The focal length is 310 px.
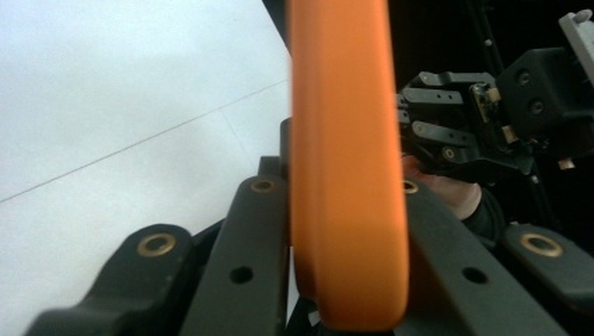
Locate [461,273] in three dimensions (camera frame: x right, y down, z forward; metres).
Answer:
(0.030, 0.019, 0.055)

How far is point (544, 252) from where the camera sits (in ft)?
0.20

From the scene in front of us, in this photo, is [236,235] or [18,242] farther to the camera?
[18,242]

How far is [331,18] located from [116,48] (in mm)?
224

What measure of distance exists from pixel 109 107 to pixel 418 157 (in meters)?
0.20

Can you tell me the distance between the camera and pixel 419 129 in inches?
6.47

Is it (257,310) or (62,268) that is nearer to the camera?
(257,310)

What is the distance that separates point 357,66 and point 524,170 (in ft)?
0.58

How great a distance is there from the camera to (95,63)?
0.21 m

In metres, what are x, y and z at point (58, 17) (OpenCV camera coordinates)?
(-0.157, -0.099, 0.198)

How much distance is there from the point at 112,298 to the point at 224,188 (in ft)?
0.74

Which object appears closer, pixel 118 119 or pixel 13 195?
pixel 13 195

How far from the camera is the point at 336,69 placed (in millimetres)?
64

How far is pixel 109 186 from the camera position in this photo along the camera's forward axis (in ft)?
0.62

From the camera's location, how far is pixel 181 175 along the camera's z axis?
23.8 cm

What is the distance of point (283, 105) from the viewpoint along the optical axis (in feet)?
1.38

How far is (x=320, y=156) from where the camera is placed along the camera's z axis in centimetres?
6.2

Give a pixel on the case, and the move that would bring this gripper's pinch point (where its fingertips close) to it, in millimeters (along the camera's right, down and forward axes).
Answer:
(346, 174), offset (5, 6, -47)
